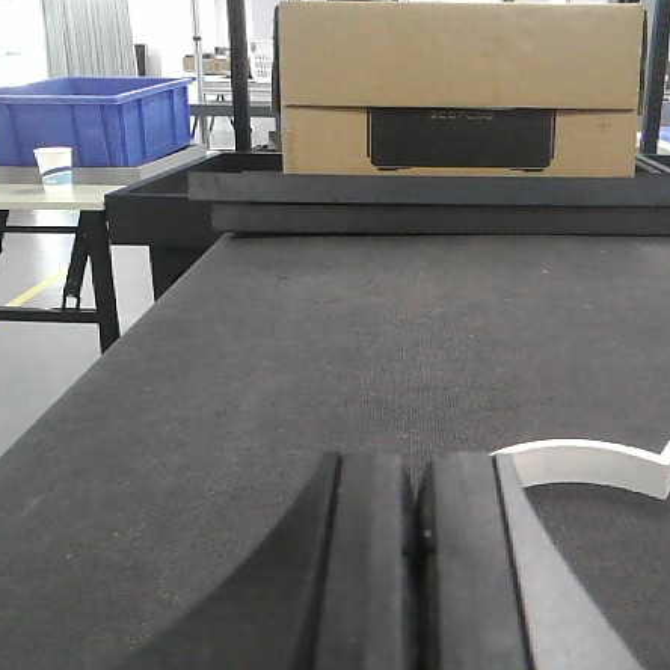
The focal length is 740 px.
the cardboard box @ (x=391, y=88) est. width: 0.21 meters
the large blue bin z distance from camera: 1.48 meters
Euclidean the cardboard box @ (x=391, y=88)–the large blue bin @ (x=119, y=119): 0.77 meters
